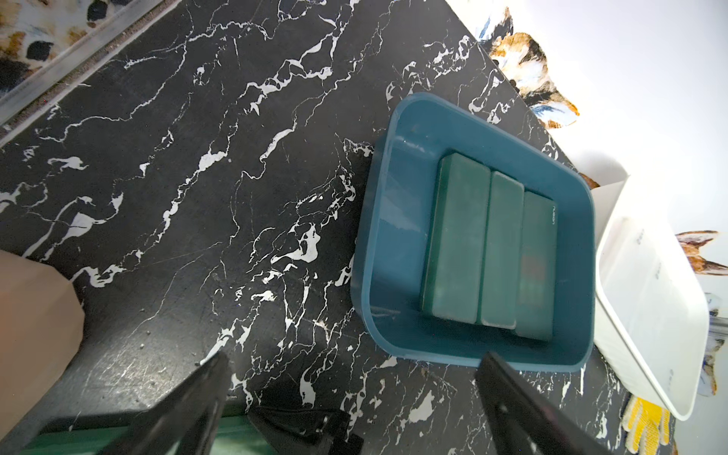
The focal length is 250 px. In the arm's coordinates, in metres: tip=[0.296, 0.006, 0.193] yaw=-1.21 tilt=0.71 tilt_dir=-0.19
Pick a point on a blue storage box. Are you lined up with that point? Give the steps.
Blue storage box: pixel (393, 197)
Where the gripper would land, going straight down: (282, 295)
Gap right in the image ≈ 0.132 m
Gap up in the image ≈ 0.105 m
Image right, in the arm's axes = (cos(yaw), sin(yaw)) = (cos(-1.21), sin(-1.21)) = (0.353, -0.936)
Image up, in the arm's axes = (-sin(yaw), cos(yaw)) = (0.936, 0.353)
Move = gap right × image right + gap up × image up = 0.132 × (0.353, -0.936) + 0.105 × (0.936, 0.353) = (0.145, -0.086) m
Target = tip + move = (0.296, 0.006) + (0.145, -0.086) = (0.441, -0.080) m
Length of the move = √(0.145² + (-0.086)²) = 0.169 m
Lined up (within 0.02 m)? 0.169 ≥ 0.02, so no
